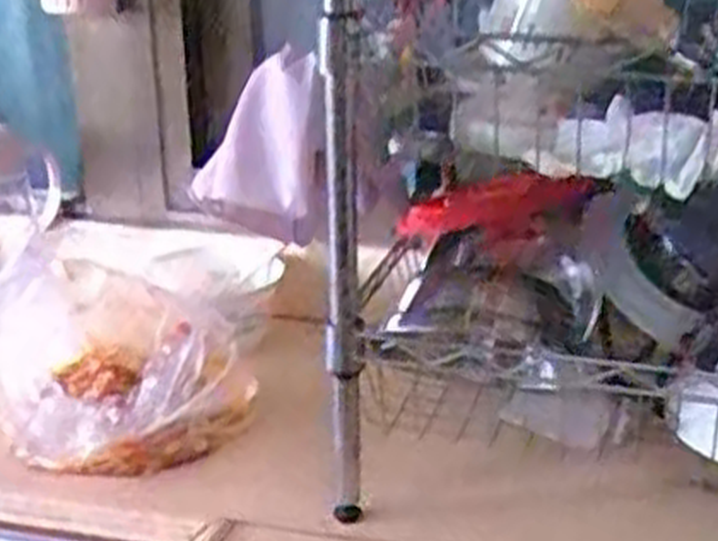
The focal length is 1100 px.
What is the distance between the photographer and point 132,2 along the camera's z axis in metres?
1.07

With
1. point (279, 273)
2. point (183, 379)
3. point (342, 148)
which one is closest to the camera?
point (342, 148)

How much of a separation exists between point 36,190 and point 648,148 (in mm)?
708

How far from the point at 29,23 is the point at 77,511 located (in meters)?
0.52

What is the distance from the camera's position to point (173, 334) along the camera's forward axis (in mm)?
904

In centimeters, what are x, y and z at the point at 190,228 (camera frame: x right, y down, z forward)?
(-16.7, -4.1, 110.6)

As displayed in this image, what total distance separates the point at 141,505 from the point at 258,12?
49.4cm

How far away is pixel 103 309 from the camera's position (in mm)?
910

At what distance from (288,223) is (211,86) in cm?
43.9

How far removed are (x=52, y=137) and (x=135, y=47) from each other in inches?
5.11

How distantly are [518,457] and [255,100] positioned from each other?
312 mm

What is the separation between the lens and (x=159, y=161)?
112.0 cm

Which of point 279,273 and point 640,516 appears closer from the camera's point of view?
point 640,516

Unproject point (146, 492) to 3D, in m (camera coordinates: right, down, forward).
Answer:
(-0.157, 0.164, 0.817)

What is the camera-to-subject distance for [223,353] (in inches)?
32.08

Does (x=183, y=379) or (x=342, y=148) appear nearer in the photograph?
(x=342, y=148)

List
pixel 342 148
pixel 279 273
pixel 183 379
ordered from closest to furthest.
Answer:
pixel 342 148 → pixel 183 379 → pixel 279 273

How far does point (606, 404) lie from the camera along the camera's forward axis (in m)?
0.75

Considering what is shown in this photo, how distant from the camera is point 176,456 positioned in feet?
2.76

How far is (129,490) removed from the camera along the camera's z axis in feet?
2.69

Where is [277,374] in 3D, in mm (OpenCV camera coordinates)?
(-81, 103, 1098)

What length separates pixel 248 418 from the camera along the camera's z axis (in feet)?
2.83

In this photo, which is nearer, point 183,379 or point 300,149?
point 300,149
